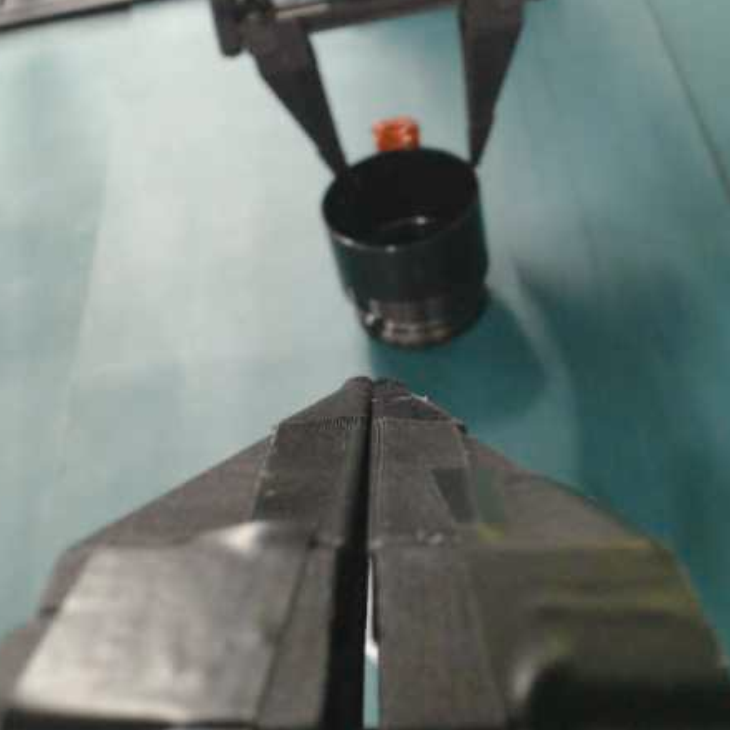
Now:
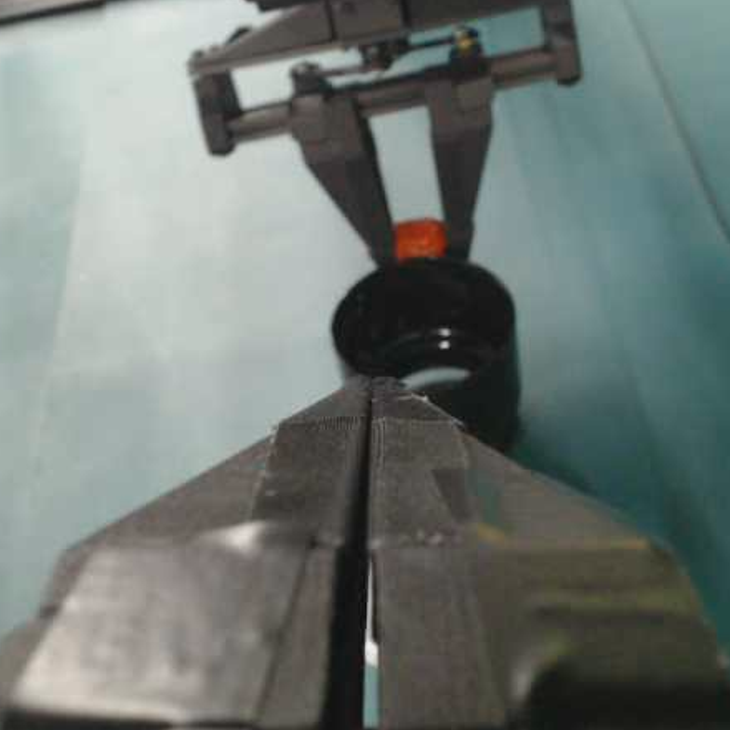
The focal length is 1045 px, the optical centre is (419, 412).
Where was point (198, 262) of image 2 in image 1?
[223, 265]
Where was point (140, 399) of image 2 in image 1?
[164, 402]
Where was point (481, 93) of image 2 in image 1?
moved
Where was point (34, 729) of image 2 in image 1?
on the gripper
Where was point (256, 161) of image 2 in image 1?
[284, 165]
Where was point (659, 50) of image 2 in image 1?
[688, 56]
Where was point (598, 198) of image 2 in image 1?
[626, 205]
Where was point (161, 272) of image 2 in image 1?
[187, 275]
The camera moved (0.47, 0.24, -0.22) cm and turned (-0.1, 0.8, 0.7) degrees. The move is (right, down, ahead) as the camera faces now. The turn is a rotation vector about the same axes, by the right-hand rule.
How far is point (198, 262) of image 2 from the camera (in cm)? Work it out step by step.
Same point in image 1: (223, 265)
Lens distortion: small
Without the rotation = (223, 265) rotated by (0.1, -0.8, -0.7) degrees = (206, 265)
Parallax in x = 206 - 198 = 8 px, too small to triangulate
Depth by eye ≈ 55.0 cm
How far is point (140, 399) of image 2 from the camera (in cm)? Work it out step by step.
Same point in image 1: (164, 402)
Lens distortion: small
Without the rotation = (164, 402) rotated by (0.1, -0.8, -0.7) degrees = (148, 403)
Parallax in x = 148 - 140 = 8 px, too small to triangulate
Depth by eye ≈ 49.0 cm
